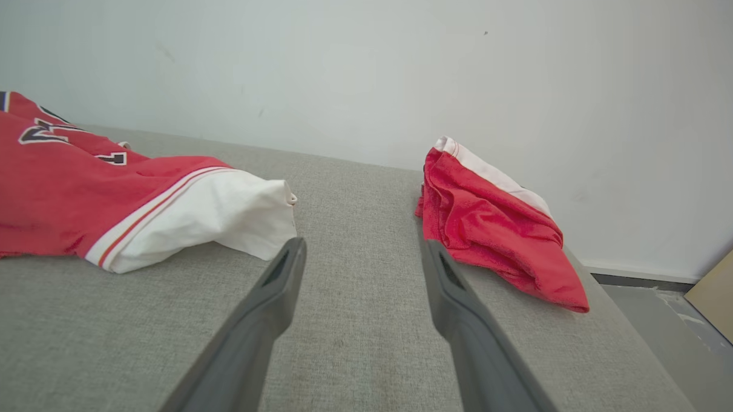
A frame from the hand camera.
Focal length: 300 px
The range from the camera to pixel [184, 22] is 0.489 meters.
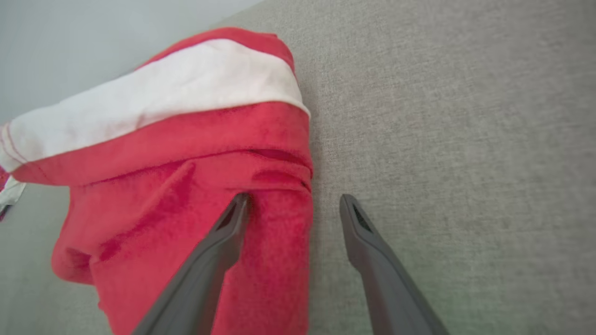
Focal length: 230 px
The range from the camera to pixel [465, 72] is 0.118 meters.
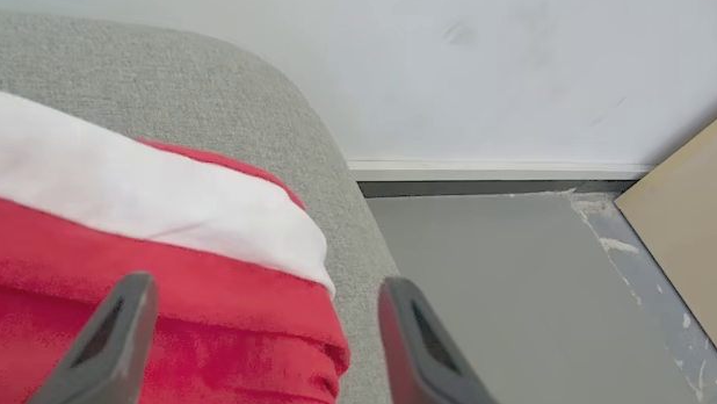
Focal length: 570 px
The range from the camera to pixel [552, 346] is 0.793 meters.
